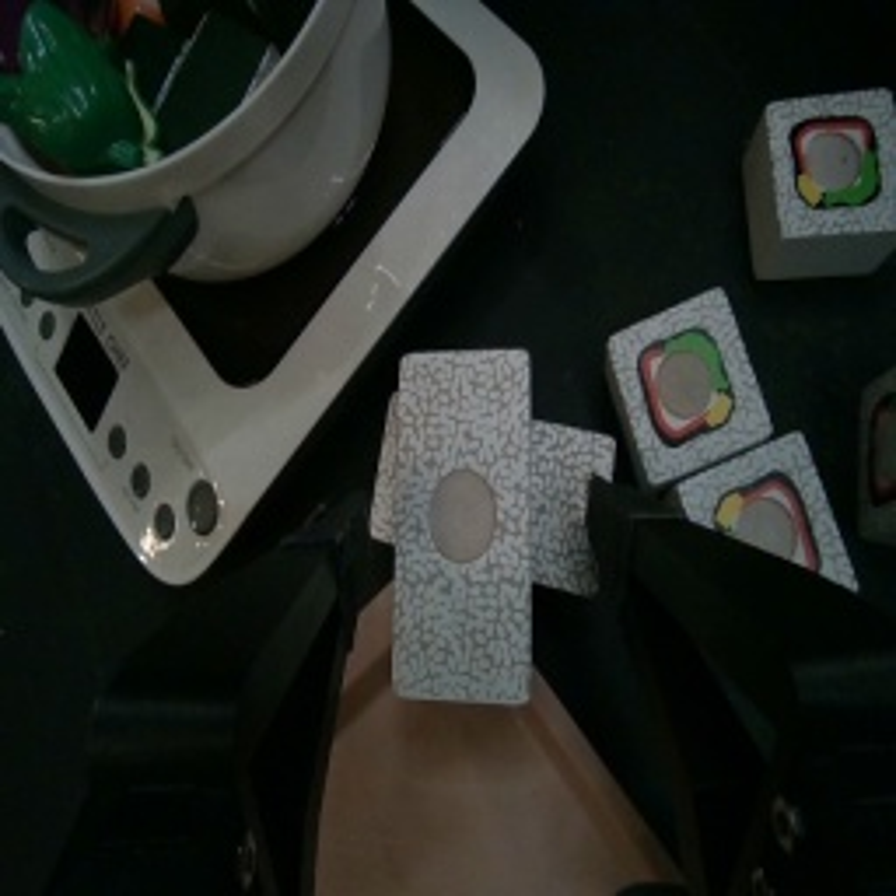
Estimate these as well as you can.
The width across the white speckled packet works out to 3.7 cm.
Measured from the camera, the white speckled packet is 15.4 cm away.
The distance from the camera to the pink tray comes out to 16.8 cm.
